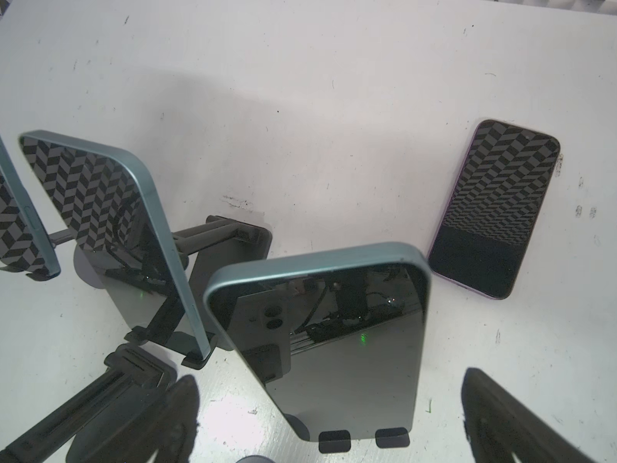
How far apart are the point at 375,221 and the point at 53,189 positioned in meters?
0.227

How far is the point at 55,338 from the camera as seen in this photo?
0.288m

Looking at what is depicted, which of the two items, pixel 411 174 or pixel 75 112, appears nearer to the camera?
pixel 411 174

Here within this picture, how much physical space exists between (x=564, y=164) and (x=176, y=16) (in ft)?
1.610

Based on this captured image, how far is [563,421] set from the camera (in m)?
0.183

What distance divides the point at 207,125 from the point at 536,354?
1.279 feet

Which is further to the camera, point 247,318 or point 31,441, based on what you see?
point 31,441

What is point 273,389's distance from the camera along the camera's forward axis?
117 mm

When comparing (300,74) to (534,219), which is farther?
(300,74)

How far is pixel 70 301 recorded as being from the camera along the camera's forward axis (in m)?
0.296

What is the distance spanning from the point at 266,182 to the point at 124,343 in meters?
0.214

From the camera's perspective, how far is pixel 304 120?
292 millimetres

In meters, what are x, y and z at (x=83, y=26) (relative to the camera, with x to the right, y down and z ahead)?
(-0.332, -0.283, 0.406)

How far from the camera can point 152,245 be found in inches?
5.27

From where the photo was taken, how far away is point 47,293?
0.305m

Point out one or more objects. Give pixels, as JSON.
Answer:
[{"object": "phone", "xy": [324, 340]}]

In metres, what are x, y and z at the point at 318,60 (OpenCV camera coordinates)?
(0.014, -0.186, 0.308)

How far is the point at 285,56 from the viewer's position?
31.9 centimetres
